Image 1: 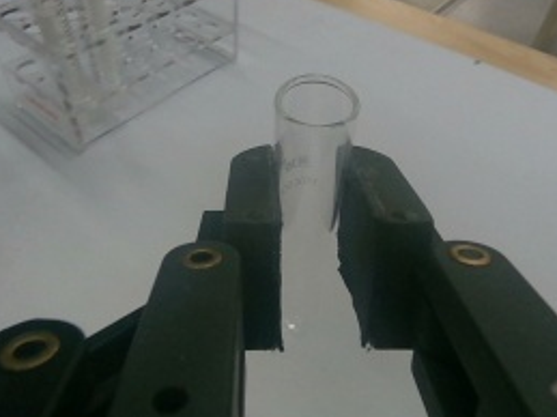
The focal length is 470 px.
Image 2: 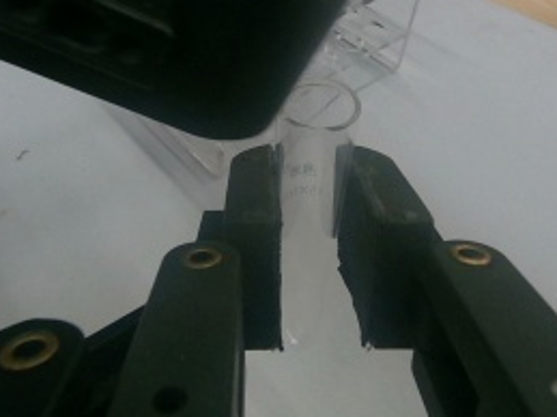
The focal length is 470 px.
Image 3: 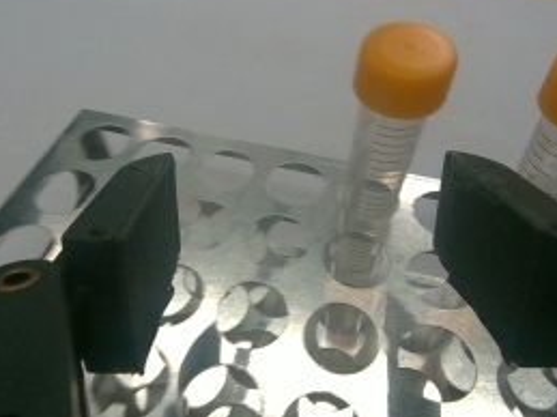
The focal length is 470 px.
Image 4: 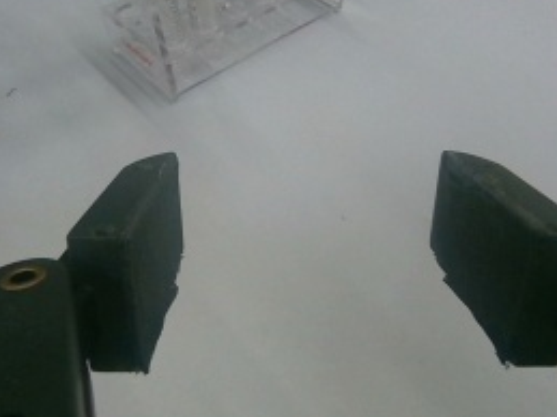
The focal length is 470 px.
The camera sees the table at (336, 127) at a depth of 28 centimeters.
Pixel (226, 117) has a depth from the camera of 29 centimeters.
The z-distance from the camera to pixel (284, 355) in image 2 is 20 centimeters.
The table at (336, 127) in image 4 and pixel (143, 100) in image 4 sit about 12 centimeters from each other.
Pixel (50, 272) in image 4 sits 7 centimeters from the camera.
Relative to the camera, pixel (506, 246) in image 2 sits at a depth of 23 centimeters.
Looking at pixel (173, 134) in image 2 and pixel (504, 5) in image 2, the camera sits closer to pixel (173, 134) in image 2.
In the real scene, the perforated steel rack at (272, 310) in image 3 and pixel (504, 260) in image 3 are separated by 6 centimeters, point to point.
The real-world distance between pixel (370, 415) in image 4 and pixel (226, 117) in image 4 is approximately 18 centimeters.
